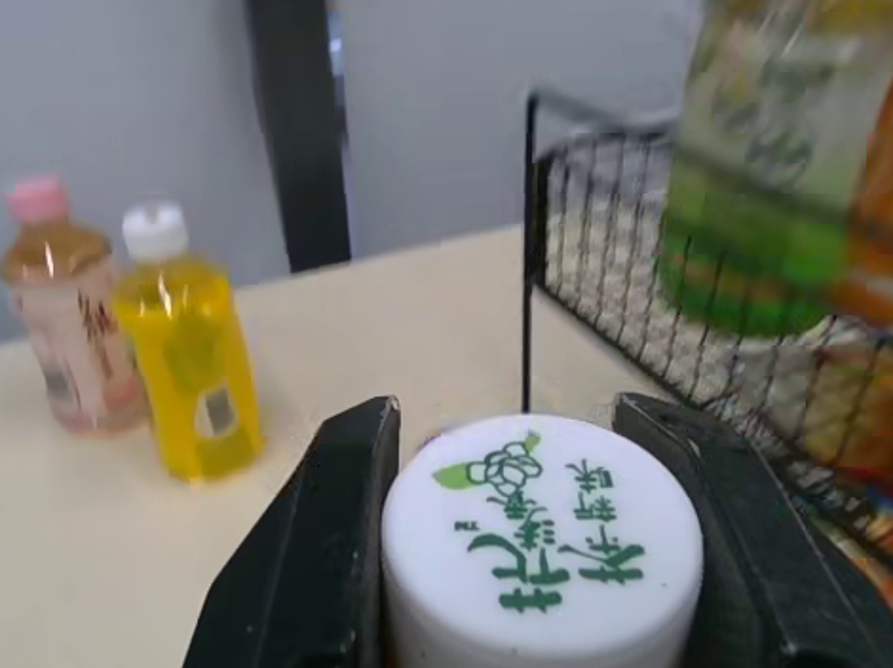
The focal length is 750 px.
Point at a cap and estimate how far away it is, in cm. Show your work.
Location: (544, 543)
Edge pixels: (386, 594), (696, 594)
Apparent span = 696 - 386 = 310 px
Actual span: about 2.8 cm
Depth = focal length * actual span / apparent span = 750 * 2.8 / 310 = 6.8 cm
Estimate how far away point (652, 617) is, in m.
0.063
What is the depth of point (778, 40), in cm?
21.3
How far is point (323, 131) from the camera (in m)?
0.658
